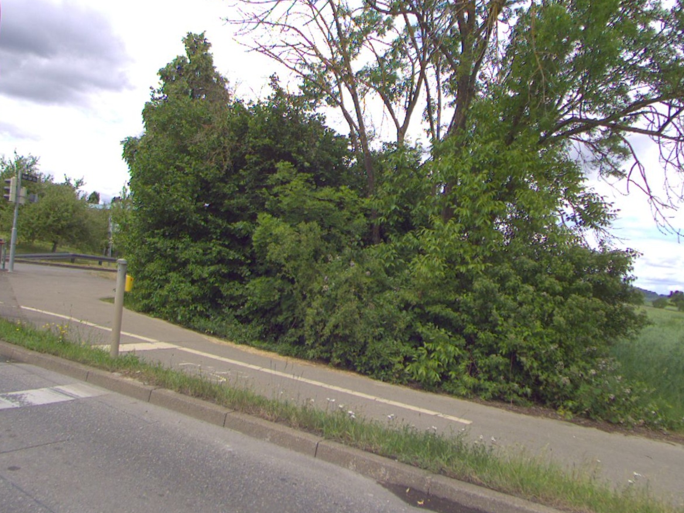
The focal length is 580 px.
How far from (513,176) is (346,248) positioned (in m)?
3.39

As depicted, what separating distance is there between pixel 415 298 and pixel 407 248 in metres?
2.63

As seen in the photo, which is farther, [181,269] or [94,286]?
[94,286]

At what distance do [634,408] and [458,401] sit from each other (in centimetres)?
311

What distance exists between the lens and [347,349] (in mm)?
10521

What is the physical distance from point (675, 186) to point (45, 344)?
11.3m

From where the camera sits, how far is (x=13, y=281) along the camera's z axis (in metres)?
17.3

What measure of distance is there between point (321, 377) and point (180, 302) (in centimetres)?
509

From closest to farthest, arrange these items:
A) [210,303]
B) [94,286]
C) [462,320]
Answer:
[462,320] → [210,303] → [94,286]

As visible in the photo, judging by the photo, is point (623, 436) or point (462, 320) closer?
point (623, 436)

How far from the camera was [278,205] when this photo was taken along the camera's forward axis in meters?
11.9

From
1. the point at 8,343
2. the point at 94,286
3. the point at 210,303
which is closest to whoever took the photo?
the point at 8,343

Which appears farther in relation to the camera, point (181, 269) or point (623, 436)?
point (181, 269)

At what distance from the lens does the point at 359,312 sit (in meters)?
10.5

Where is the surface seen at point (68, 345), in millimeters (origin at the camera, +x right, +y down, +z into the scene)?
(-3829, 1190, 7938)

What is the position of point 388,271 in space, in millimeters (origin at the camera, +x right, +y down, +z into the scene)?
(962, 311, 11976)

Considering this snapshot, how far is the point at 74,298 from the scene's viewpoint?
15434mm

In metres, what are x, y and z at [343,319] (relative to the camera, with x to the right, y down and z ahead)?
(0.03, 1.08, 10.27)

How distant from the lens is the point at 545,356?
9.76 meters

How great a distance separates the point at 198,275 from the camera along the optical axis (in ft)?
40.9

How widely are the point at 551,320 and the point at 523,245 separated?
145 cm

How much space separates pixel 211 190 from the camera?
47.6 ft

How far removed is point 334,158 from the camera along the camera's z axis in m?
15.3
